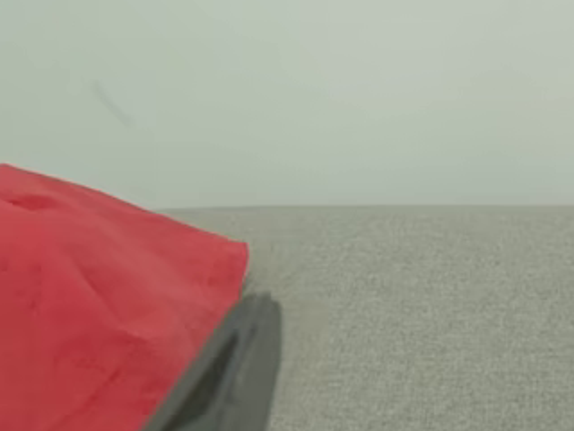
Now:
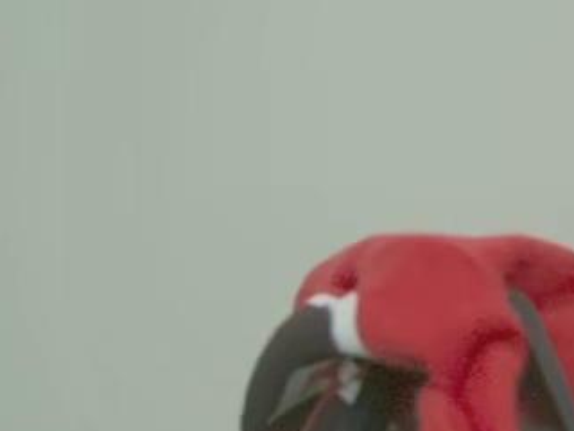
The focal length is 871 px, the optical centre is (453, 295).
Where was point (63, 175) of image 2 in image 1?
out of view
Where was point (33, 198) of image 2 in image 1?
out of view
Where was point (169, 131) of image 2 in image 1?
out of view
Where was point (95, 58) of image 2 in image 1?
out of view
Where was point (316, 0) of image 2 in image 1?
out of view
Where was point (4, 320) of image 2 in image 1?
out of view
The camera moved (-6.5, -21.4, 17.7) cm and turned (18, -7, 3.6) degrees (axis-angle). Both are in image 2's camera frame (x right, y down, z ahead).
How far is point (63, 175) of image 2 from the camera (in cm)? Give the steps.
Match in image 1: out of view, so can't triangulate
Estimated depth ≈ 49.1 cm
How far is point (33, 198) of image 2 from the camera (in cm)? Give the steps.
Match in image 1: out of view, so can't triangulate
Estimated depth ≈ 49.6 cm
